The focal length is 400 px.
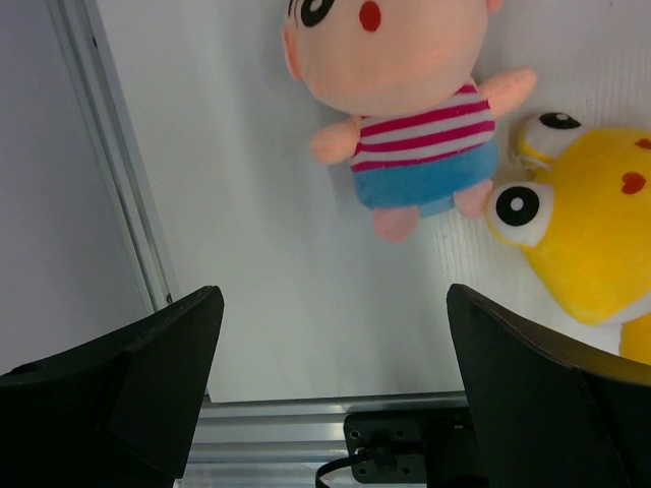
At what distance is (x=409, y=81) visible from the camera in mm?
201

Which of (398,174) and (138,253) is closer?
(398,174)

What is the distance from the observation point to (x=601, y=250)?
20.6 centimetres

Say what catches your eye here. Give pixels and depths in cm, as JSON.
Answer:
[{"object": "peach-headed doll", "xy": [407, 113], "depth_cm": 21.7}]

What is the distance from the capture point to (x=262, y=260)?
1.096 ft

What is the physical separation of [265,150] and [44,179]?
18.8 centimetres

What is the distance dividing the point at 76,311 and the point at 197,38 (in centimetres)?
25.3

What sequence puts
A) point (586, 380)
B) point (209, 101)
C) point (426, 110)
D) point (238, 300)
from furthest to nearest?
point (238, 300)
point (209, 101)
point (426, 110)
point (586, 380)

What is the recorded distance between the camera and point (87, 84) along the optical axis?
338mm

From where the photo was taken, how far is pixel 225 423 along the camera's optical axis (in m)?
0.39

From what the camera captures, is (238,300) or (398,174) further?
(238,300)

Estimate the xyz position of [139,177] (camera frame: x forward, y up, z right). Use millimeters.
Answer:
(342, 58, -165)

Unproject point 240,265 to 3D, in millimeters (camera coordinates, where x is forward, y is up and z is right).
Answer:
(339, -18, -77)

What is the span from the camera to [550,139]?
0.784 feet

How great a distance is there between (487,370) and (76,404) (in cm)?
9.6

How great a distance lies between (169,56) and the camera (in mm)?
303

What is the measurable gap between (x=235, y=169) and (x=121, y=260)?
165 mm

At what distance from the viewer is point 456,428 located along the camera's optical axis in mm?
327
